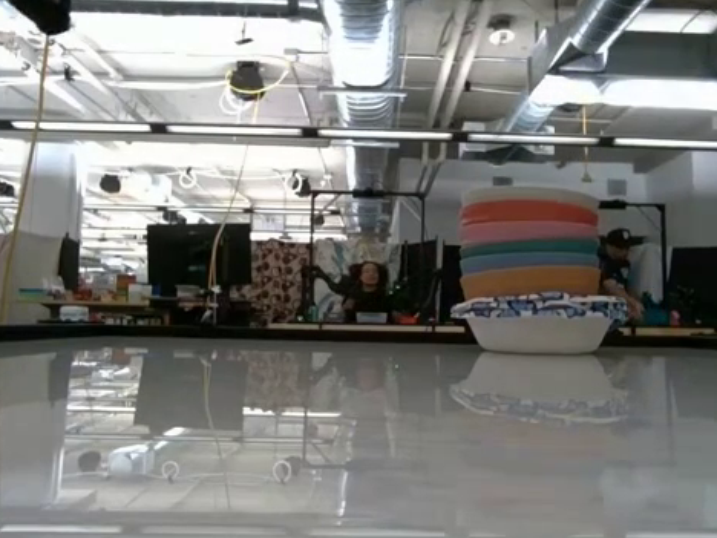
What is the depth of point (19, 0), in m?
0.413
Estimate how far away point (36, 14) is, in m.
0.427
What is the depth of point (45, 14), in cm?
42.8
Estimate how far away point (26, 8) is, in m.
0.420
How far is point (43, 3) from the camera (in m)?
0.421
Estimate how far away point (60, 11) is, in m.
0.450
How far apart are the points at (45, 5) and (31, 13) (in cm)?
1.5
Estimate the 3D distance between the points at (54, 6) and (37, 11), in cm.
3.1
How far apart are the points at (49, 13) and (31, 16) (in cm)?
1.5
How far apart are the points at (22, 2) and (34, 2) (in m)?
0.009
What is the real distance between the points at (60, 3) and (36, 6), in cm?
3.5
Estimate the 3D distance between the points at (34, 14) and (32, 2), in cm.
1.2
